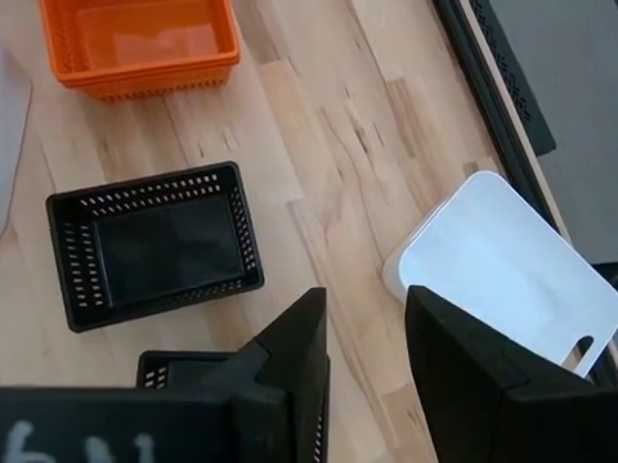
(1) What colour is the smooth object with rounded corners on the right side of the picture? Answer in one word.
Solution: White
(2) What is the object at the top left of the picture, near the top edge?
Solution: It is an orange plastic basket.
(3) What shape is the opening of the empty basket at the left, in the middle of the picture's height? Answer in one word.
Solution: Rectangular
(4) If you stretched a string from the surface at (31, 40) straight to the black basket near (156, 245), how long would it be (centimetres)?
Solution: About 23.9 centimetres
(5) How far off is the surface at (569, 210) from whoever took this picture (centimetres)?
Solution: About 136.5 centimetres
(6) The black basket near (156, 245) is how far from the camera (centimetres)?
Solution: About 39.2 centimetres
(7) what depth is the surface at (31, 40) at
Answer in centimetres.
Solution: About 41.5 centimetres
